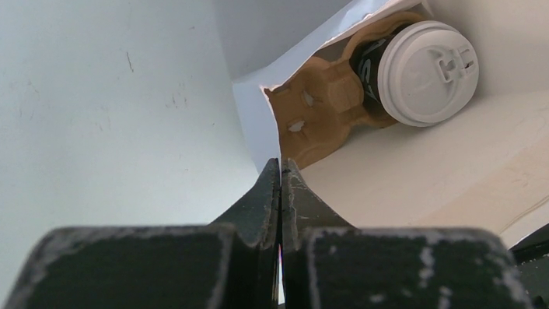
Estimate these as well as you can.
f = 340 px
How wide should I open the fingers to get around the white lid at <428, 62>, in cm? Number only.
8.8

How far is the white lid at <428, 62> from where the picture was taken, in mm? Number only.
279

